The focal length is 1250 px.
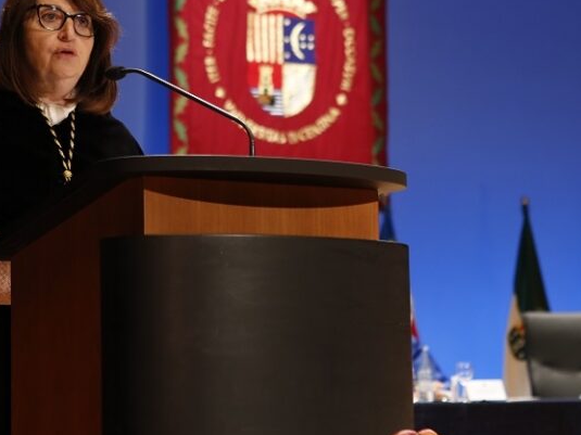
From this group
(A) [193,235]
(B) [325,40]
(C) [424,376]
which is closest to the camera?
(A) [193,235]

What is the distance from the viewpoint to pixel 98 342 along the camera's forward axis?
1343 millimetres

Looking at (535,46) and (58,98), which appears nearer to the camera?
(58,98)

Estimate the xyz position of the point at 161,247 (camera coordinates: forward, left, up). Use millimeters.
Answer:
(1266, 131, -31)

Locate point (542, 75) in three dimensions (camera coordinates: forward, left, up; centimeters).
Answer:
(801, -162, 92)

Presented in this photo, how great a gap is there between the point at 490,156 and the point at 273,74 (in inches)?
63.3

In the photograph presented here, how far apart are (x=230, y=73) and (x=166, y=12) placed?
0.49m

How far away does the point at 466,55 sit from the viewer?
25.6ft

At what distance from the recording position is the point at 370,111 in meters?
7.31

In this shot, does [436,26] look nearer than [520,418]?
No

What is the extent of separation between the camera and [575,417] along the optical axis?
4.00m

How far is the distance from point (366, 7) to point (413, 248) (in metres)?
1.47

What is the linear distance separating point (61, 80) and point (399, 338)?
0.90 metres

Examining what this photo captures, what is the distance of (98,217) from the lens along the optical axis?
140 cm

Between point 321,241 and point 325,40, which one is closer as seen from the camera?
point 321,241

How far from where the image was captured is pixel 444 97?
7.70 m

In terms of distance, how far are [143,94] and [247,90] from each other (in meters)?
0.58

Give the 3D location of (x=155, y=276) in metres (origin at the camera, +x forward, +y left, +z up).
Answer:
(1.27, 0.14, -0.06)

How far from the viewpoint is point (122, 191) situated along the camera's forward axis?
1328 millimetres

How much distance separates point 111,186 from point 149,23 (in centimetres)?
570

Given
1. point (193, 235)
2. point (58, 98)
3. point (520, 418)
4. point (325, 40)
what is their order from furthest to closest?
point (325, 40) > point (520, 418) > point (58, 98) > point (193, 235)

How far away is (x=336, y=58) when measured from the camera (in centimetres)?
723

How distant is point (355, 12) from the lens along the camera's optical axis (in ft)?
24.0
